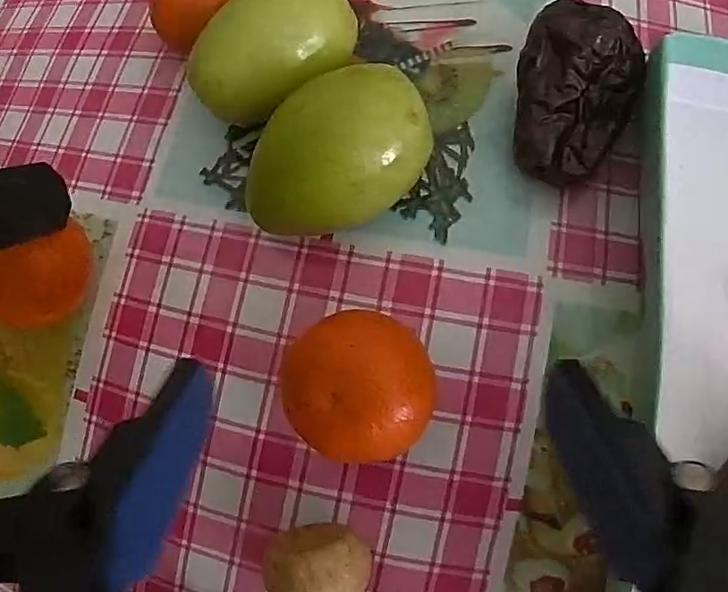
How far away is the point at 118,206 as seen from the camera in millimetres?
161

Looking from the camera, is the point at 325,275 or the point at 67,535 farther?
the point at 325,275

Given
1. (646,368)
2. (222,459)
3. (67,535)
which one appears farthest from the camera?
(222,459)

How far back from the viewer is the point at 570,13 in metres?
0.13

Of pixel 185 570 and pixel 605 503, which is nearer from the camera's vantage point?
pixel 605 503

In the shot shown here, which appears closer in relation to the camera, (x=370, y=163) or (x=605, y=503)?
(x=605, y=503)

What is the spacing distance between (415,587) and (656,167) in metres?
0.12

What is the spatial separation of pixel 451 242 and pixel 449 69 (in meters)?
0.06

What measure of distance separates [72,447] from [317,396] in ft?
0.29

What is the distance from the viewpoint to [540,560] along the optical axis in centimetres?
12.9

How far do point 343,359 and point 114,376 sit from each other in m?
0.08

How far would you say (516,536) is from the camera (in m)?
0.13

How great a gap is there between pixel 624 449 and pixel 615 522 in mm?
13

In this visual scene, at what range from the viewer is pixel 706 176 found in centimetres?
14.0

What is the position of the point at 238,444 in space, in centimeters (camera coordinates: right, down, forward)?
(-3.4, 4.1, 14.3)

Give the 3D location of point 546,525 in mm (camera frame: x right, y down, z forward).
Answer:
(47, 62, 131)

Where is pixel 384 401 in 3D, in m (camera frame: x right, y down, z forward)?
(0.004, 0.022, 0.115)

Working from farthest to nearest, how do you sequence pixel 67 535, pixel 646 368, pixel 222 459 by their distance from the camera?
1. pixel 222 459
2. pixel 646 368
3. pixel 67 535

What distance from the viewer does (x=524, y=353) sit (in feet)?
0.46

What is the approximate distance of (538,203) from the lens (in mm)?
148

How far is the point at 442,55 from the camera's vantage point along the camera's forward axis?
16.0 cm

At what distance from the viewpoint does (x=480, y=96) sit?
15.7 centimetres

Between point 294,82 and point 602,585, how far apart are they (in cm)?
16.0
